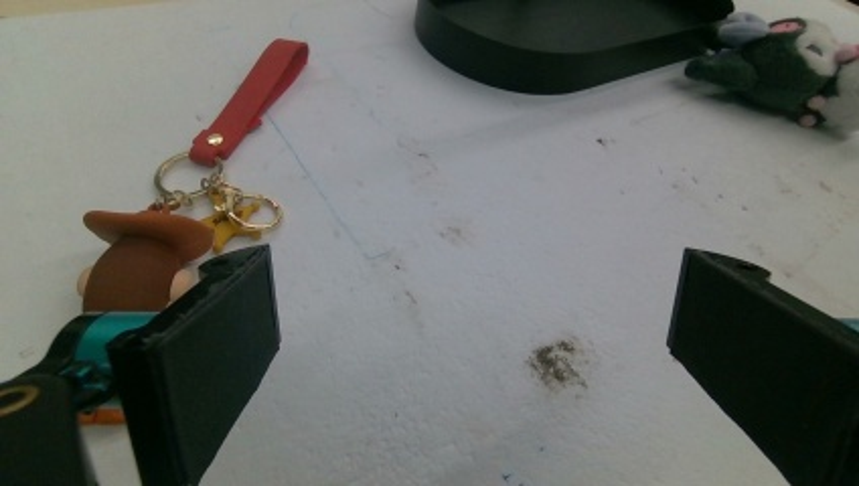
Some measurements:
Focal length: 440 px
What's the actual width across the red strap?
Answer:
19 millimeters
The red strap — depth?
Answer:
235 millimeters
